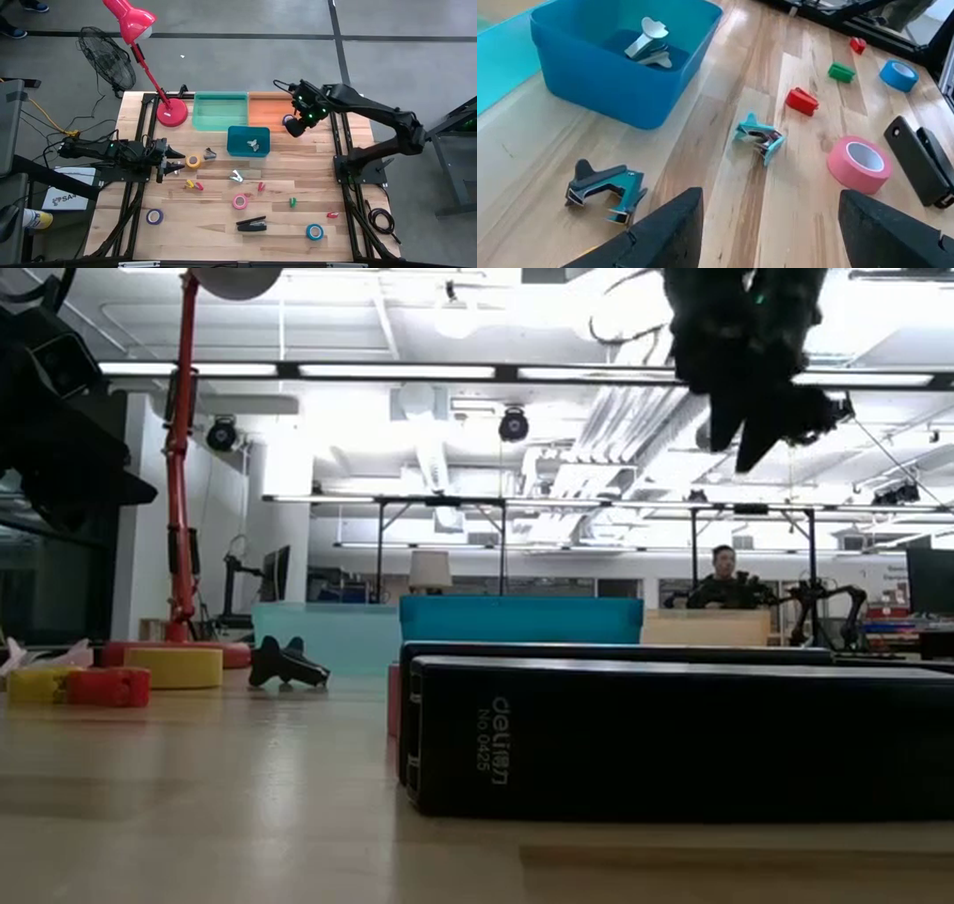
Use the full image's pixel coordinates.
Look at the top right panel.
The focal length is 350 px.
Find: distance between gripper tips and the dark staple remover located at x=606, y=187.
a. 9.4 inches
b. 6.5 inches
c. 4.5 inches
b
